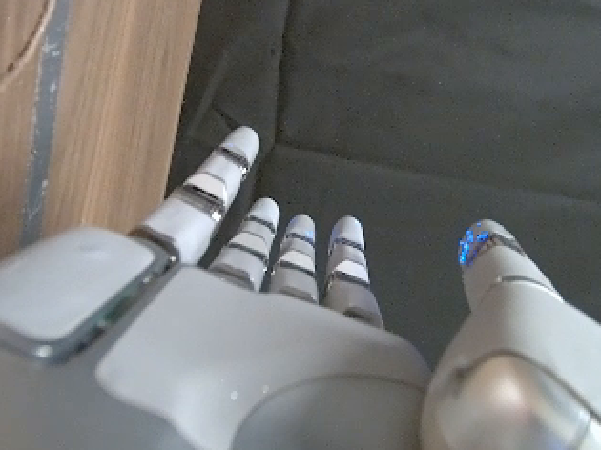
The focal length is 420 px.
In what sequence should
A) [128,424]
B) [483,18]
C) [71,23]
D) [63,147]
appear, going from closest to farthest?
1. [128,424]
2. [71,23]
3. [63,147]
4. [483,18]

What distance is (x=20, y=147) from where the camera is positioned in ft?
0.630

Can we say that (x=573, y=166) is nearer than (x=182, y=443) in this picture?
No

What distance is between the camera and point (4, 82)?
0.542ft

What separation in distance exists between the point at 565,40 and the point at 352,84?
0.804ft

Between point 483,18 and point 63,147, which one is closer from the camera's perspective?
point 63,147

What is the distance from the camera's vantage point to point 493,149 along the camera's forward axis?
0.488 meters

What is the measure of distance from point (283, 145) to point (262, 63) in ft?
0.280

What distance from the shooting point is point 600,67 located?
1.505ft

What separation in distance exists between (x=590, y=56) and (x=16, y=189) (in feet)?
1.803

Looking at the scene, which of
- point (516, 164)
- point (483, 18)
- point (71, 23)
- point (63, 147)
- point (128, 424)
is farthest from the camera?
point (516, 164)

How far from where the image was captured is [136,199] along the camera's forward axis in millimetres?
381

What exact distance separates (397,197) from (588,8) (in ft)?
0.929

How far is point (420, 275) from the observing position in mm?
539

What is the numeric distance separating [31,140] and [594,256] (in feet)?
2.023

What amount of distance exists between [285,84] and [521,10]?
0.269 metres

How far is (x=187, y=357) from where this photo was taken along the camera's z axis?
0.064m

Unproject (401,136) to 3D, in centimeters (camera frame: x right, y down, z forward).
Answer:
(11.9, -9.6, 48.0)

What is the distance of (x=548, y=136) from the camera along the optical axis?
1.589 ft

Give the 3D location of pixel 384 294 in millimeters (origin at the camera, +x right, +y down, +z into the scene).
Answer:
(110, 81, 546)

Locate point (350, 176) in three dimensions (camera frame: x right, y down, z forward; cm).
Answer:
(6.0, -5.4, 49.4)

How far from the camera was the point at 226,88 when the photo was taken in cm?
45.6

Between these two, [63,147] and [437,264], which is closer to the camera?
[63,147]
